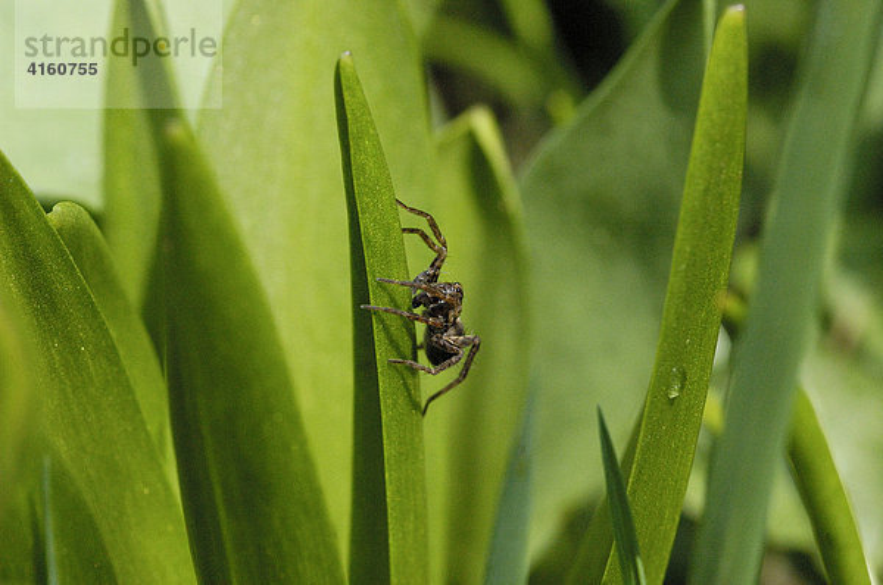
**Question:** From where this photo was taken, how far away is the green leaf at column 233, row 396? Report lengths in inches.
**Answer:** Estimated at 3.7 in.

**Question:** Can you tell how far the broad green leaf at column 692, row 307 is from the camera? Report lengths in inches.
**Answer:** Close to 3.7 in.

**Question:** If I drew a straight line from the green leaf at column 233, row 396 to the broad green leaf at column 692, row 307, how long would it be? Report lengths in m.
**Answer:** Somewhere around 0.035 m.

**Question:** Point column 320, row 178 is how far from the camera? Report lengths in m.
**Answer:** I'd estimate 0.114 m.

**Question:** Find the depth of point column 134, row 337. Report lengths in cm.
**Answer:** Maybe 10.3 cm.

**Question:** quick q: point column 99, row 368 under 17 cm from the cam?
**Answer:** yes

